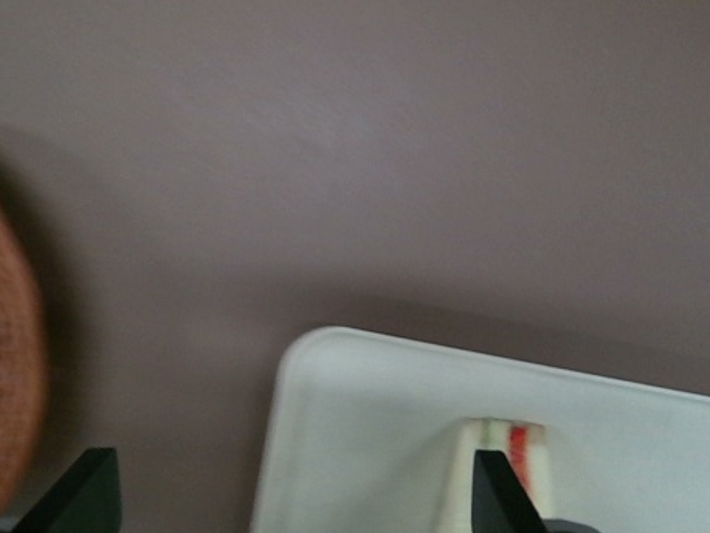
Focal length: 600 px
pixel <11, 203> distance to camera = 13.7 inches
camera range to the tray located at <357, 474> = 14.2 inches
Euclidean distance the tray located at <357, 474> to pixel <340, 72> = 9.3 inches
range pixel <549, 344> to pixel <104, 425> = 10.6 inches
pixel <549, 344> depth from viewpoint = 13.8 inches
pixel <51, 20> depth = 13.3 inches
